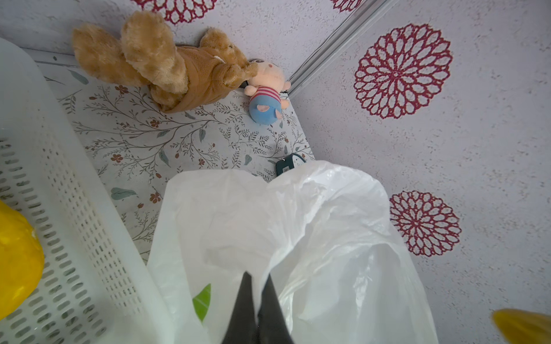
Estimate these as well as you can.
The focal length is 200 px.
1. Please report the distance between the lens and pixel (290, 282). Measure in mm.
127 millimetres
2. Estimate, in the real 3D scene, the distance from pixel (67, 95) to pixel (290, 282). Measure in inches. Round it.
15 inches
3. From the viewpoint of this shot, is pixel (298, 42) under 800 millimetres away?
yes
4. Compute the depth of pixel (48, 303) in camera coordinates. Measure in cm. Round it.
20 centimetres
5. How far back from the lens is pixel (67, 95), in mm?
268 millimetres
